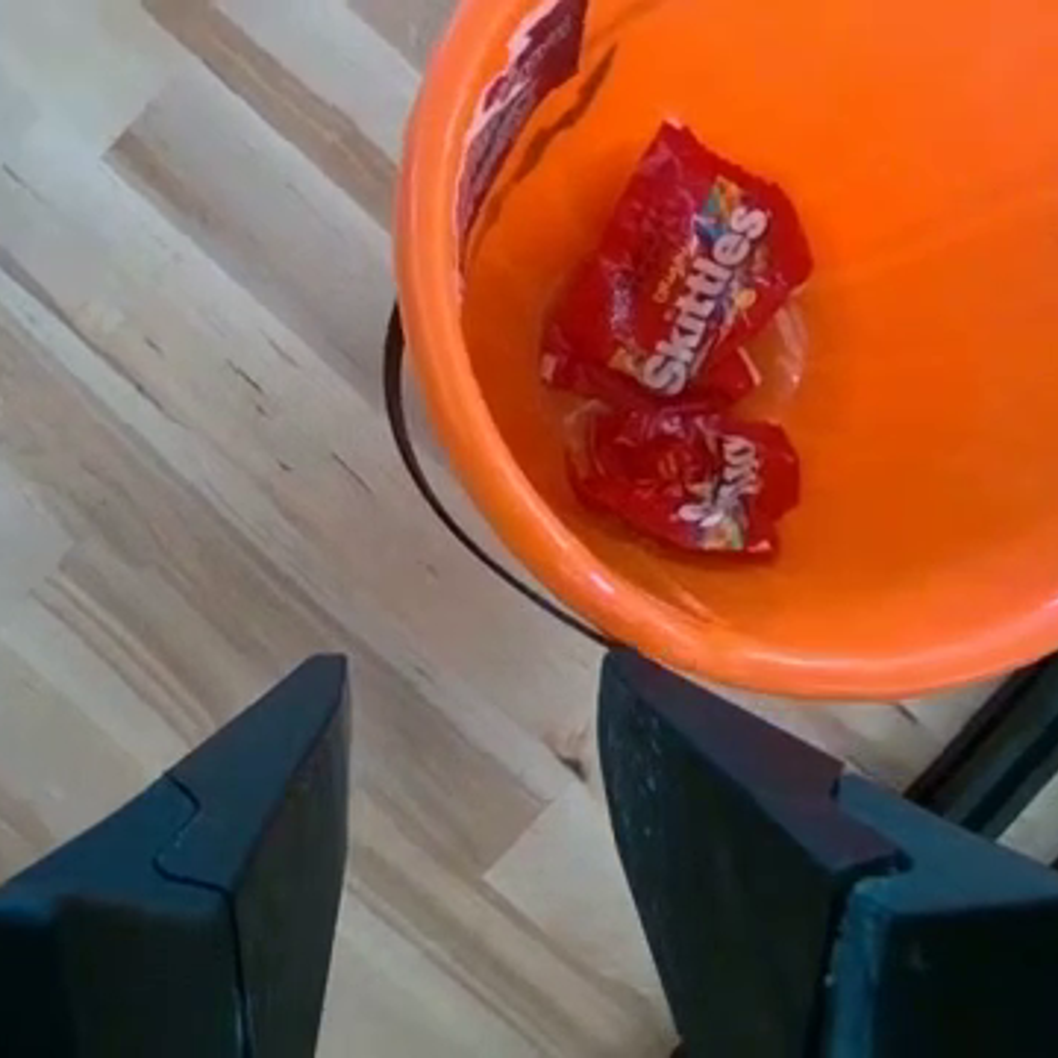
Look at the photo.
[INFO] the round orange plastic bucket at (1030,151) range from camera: 21.2 centimetres.
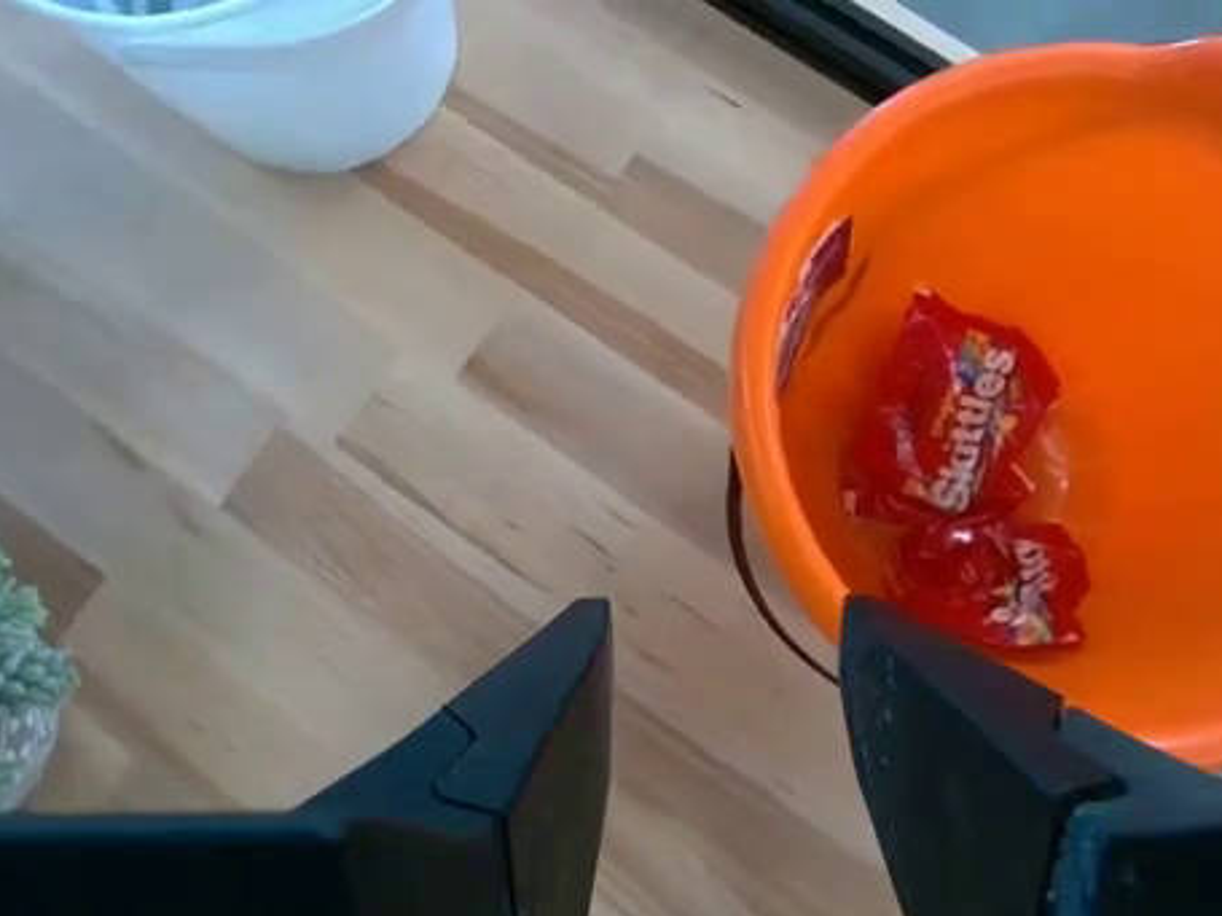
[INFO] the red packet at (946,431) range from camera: 30.3 centimetres.
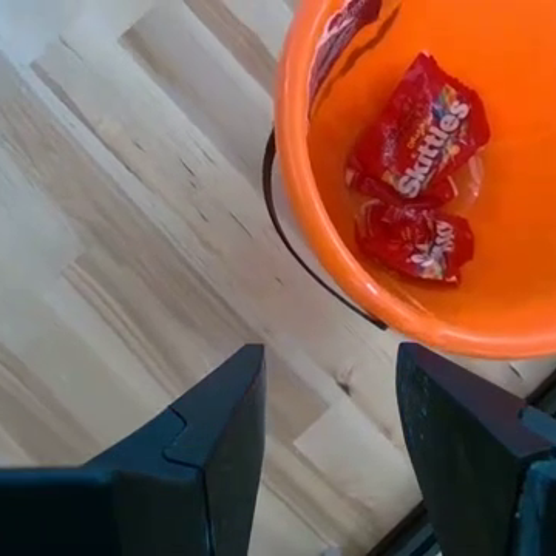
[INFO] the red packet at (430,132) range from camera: 27.8 centimetres.
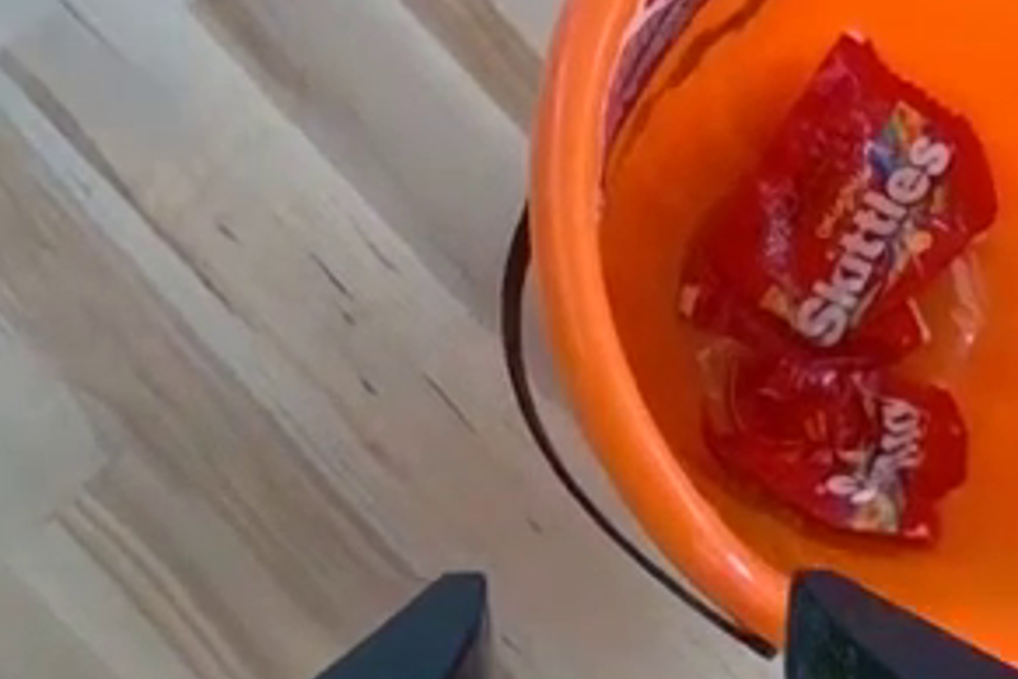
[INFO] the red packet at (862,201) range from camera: 28.8 centimetres.
